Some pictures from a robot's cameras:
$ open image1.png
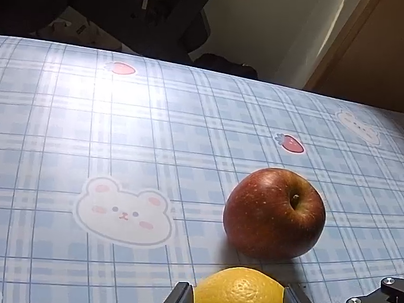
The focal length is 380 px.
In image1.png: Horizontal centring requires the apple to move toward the left.
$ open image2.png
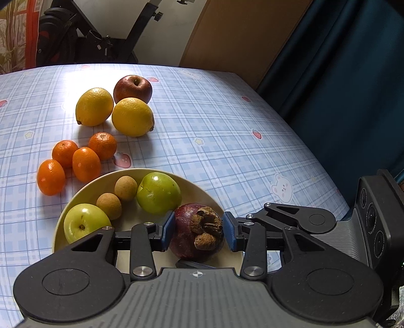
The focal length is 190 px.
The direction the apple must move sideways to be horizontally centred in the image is right.
